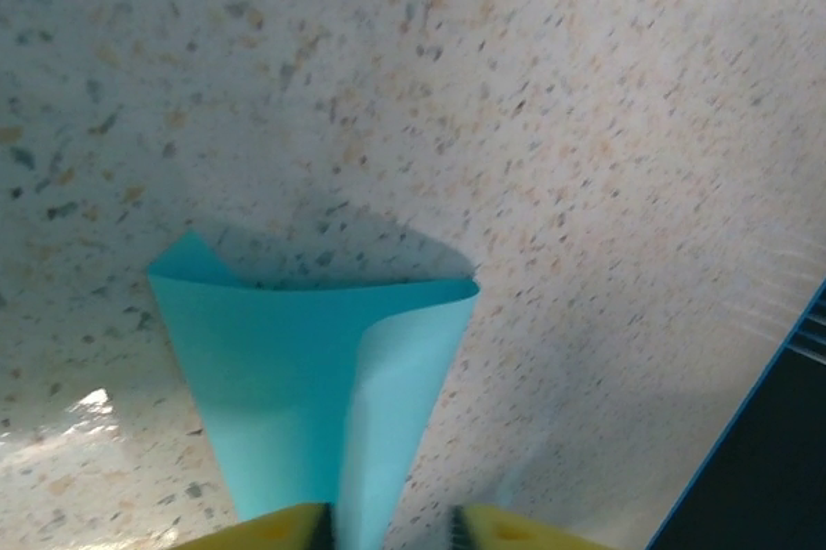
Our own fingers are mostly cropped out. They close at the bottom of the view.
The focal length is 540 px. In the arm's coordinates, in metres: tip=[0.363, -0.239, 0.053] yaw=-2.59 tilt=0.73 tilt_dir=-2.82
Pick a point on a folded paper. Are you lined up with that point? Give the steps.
Folded paper: pixel (315, 373)
Spot straight below the gripper: (276, 409)
Gap right in the image ≈ 0.011 m
Gap up in the image ≈ 0.005 m
Image right, in the arm's axes = (cos(yaw), sin(yaw)) = (cos(-2.59), sin(-2.59)) = (-0.852, -0.524)
Image up, in the arm's axes = (-sin(yaw), cos(yaw)) = (0.524, -0.852)
Move = gap right · image right + gap up · image up = 0.011 · (-0.852, -0.524) + 0.005 · (0.524, -0.852) = (-0.007, -0.010) m
Target = tip + move = (0.363, -0.239) + (-0.007, -0.010) = (0.356, -0.249) m
Distance to move = √((-0.007)² + (-0.010)²) = 0.012 m
Lined up (within 0.02 m)? 0.012 < 0.02, so yes
